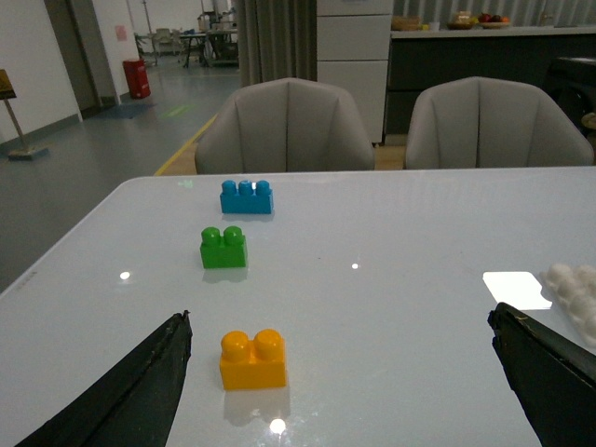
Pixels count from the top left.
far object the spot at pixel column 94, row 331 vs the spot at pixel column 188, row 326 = spot at pixel column 94, row 331
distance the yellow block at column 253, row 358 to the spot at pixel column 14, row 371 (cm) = 28
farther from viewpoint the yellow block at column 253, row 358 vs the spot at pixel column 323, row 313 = spot at pixel column 323, row 313
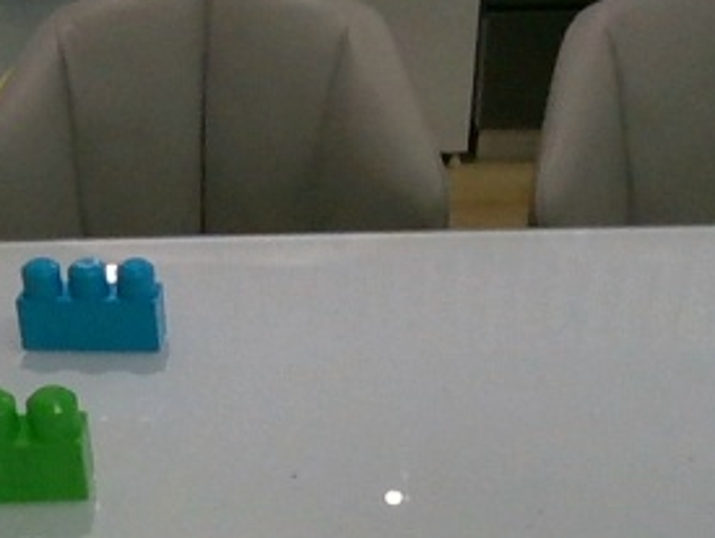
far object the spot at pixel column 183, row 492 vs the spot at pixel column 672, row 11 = spot at pixel column 672, row 11
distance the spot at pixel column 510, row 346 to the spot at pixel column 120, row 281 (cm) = 27
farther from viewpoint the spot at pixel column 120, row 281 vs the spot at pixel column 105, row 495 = spot at pixel column 120, row 281
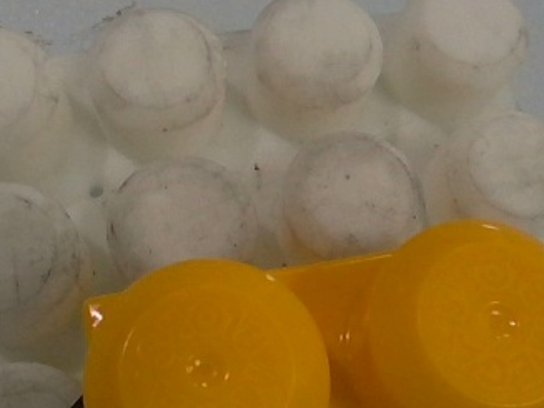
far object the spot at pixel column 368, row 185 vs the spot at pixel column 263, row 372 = spot at pixel column 368, row 185
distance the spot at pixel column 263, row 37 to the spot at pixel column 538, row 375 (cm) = 7
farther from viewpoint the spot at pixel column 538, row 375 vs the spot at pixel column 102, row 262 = spot at pixel column 102, row 262
